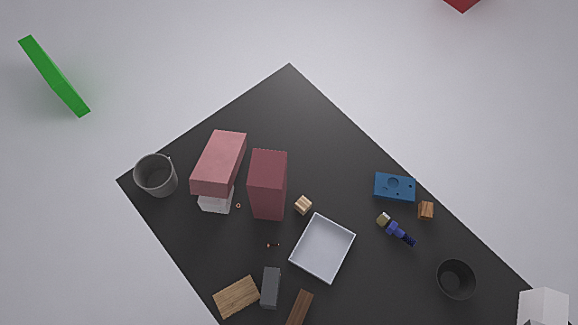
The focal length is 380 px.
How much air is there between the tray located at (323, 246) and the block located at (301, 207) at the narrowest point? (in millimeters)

about 17mm

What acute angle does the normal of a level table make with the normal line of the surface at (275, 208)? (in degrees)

about 90°

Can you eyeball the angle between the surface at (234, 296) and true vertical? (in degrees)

about 90°

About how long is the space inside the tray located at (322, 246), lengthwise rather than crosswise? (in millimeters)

about 125mm

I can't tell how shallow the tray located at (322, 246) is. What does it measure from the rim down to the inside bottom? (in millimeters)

about 13mm

